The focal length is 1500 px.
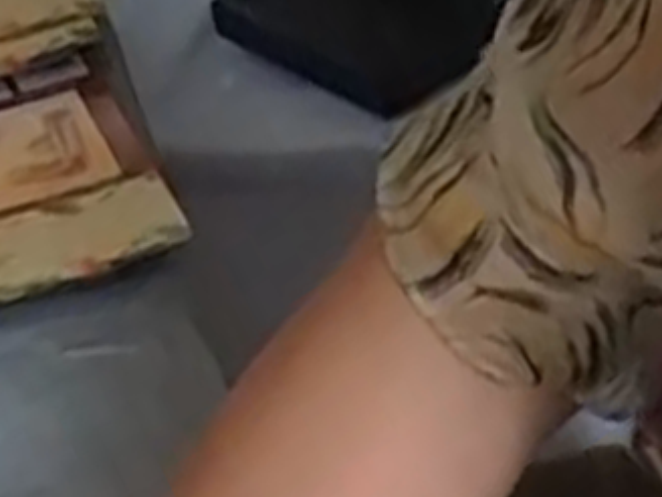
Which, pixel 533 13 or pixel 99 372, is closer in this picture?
pixel 533 13

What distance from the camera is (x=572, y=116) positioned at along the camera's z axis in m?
0.37

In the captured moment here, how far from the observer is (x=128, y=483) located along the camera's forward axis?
0.50 m

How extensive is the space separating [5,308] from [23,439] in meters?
0.06

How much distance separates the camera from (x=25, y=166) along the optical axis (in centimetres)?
62.7

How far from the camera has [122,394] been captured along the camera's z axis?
53.6cm

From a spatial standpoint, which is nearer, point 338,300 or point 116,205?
point 338,300

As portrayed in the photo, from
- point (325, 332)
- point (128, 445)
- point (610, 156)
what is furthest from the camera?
point (128, 445)

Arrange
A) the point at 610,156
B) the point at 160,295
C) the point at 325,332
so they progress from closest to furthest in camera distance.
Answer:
the point at 610,156
the point at 325,332
the point at 160,295

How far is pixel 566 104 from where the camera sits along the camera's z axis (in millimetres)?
367

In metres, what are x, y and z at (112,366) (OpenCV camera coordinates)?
(-0.080, 0.043, 0.547)

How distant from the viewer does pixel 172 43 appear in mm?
920

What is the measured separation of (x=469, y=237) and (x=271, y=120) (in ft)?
1.45

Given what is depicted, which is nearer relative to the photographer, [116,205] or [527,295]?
[527,295]

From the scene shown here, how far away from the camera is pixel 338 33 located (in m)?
0.87

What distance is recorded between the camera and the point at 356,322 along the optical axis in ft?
1.33

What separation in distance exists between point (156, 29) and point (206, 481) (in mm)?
580

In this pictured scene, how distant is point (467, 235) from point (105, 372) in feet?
0.65

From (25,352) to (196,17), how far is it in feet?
1.43

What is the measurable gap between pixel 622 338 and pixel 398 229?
6.6cm

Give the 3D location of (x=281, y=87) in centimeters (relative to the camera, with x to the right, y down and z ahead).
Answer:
(-2.8, -9.0, 84.1)

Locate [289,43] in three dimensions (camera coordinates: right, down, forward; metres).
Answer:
(-0.024, -0.118, 0.865)

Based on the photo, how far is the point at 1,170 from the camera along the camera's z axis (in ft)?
2.05
